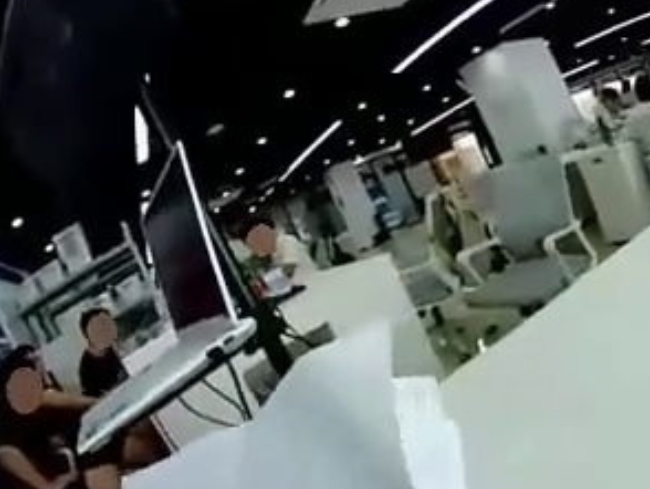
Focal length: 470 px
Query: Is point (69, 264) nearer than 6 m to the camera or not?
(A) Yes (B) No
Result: (A)
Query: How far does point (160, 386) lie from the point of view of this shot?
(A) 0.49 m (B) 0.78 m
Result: (A)
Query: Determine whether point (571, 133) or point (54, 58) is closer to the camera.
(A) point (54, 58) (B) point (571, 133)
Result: (A)
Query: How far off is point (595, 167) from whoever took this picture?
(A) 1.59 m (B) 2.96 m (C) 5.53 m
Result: (B)
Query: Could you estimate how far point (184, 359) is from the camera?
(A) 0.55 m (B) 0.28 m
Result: (A)
